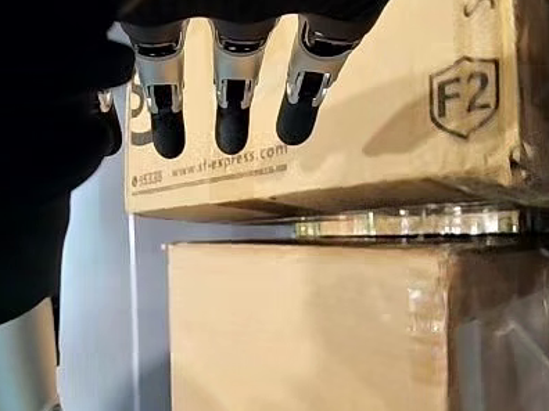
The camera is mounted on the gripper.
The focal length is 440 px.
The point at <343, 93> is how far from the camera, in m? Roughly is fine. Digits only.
0.24

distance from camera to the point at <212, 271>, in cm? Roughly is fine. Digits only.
35

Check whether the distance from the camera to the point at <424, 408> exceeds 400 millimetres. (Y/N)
N

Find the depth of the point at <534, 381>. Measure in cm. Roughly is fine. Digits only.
27

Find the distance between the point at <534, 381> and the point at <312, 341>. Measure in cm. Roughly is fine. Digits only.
13

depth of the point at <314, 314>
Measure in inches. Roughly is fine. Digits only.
12

